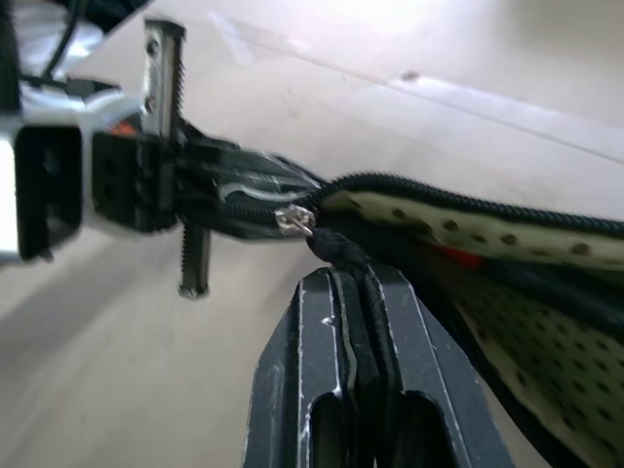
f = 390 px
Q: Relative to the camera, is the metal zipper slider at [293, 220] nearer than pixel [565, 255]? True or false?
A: false
